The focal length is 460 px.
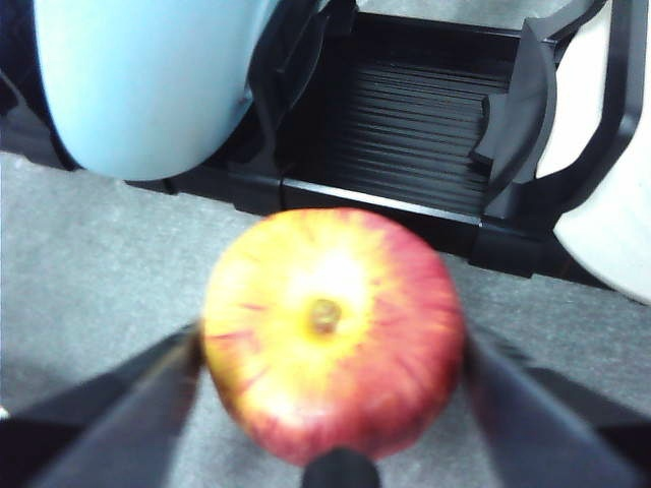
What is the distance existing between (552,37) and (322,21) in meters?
0.091

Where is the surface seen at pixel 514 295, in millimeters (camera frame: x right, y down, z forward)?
(66, 19, 169)

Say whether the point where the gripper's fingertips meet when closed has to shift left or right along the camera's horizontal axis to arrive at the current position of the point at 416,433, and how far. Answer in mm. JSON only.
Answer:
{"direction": "right", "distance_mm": 19}

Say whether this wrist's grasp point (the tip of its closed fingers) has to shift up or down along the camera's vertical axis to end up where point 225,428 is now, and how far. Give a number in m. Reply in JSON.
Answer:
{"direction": "down", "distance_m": 0.038}

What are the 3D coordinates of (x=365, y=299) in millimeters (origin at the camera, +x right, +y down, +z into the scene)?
(8, 14, 110)

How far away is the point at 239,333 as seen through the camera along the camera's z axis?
0.108 m

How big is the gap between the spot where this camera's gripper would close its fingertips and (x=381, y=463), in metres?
0.049

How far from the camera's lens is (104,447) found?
0.081 meters

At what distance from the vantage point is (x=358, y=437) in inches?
3.83

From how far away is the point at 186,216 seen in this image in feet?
0.659

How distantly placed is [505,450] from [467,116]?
0.148 meters

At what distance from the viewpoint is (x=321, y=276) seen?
0.114 metres

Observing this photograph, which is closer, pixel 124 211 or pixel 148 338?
pixel 148 338

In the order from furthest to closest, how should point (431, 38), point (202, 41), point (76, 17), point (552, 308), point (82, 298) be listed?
point (431, 38), point (82, 298), point (552, 308), point (202, 41), point (76, 17)

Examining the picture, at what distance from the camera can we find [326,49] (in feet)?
0.720

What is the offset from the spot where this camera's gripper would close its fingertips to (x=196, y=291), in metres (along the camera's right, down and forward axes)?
(-0.054, -0.006, 0.049)

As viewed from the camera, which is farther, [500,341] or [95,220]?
[95,220]

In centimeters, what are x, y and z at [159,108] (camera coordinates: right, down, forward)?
(-4.0, -3.1, 10.6)

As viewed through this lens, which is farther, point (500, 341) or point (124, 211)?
point (124, 211)

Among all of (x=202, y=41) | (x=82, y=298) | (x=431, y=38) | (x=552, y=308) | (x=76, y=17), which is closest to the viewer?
(x=76, y=17)

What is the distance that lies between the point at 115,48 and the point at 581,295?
6.42 inches

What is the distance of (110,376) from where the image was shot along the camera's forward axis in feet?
0.309

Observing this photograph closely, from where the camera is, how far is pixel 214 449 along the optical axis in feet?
0.505

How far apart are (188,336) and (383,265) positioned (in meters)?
0.052

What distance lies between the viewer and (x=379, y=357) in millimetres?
103

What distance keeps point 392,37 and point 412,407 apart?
184 mm
